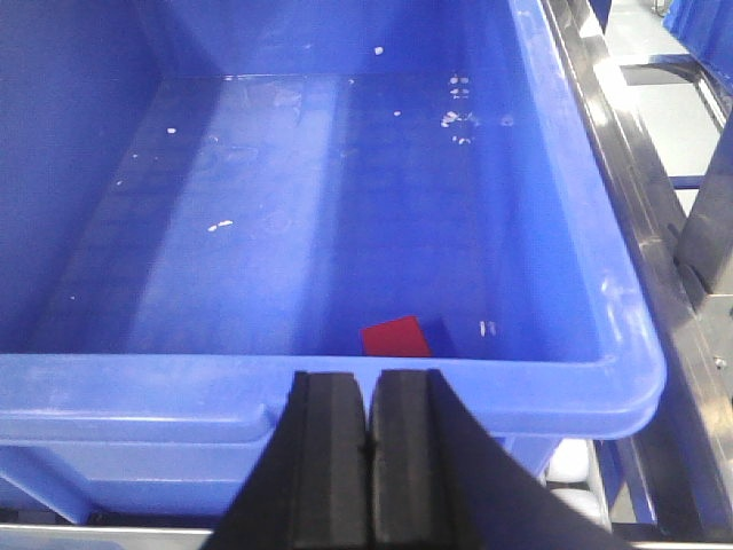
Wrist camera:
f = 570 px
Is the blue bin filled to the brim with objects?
No, the blue bin is mostly empty.
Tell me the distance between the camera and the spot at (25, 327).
Roughly 38.6 cm
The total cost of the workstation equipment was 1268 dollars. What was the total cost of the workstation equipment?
1268 dollars
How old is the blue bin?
The age of the blue bin cannot be determined from the photo.
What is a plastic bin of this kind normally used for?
Storing or carrying items
